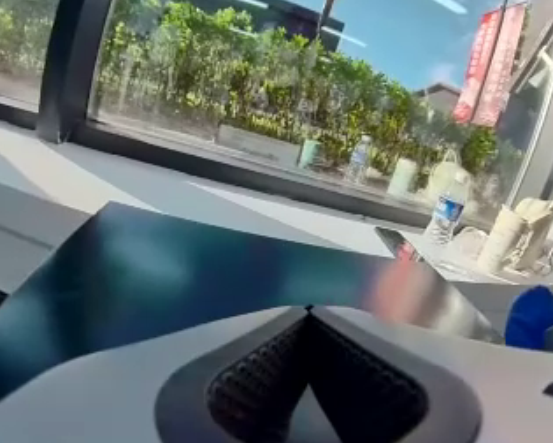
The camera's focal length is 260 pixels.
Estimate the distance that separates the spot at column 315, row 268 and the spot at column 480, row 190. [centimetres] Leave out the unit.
112.0
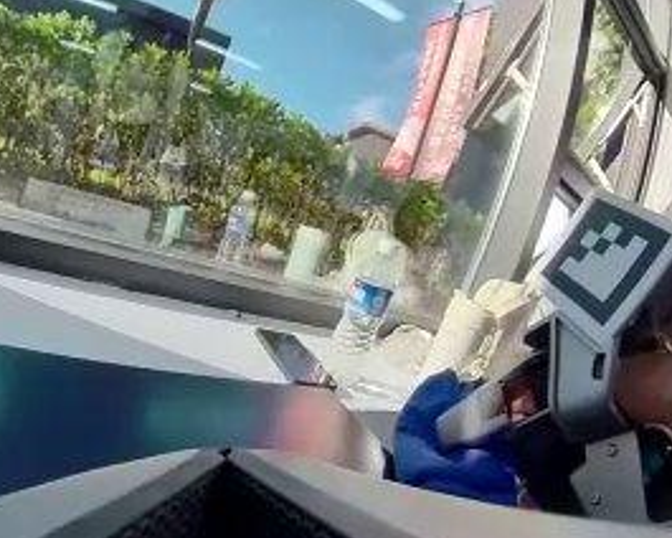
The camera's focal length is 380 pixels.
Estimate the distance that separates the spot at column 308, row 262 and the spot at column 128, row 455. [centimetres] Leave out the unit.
81.1
